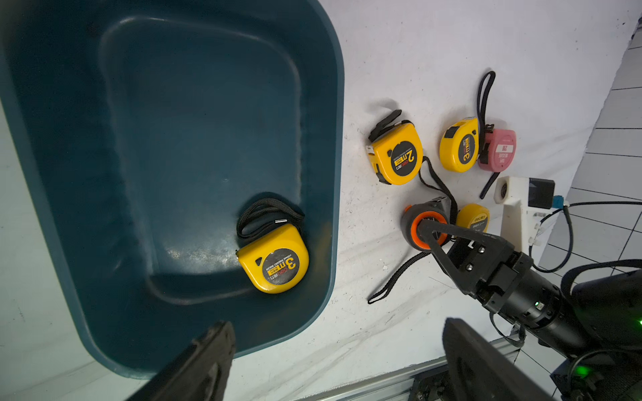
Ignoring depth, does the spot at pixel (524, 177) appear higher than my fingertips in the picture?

yes

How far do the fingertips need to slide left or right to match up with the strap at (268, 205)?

2 inches left

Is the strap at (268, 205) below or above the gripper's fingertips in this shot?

above

